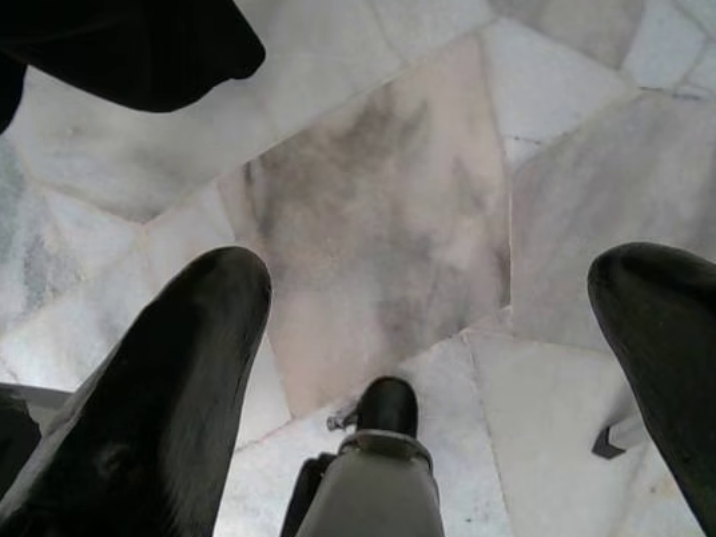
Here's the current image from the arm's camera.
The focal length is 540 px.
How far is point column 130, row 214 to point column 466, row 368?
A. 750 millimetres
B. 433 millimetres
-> B.
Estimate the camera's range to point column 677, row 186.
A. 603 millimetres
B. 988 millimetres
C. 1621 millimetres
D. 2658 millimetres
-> A.
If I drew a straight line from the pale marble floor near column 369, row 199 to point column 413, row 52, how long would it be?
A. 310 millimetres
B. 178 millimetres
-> B.
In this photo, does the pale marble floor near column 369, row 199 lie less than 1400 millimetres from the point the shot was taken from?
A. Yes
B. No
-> A.
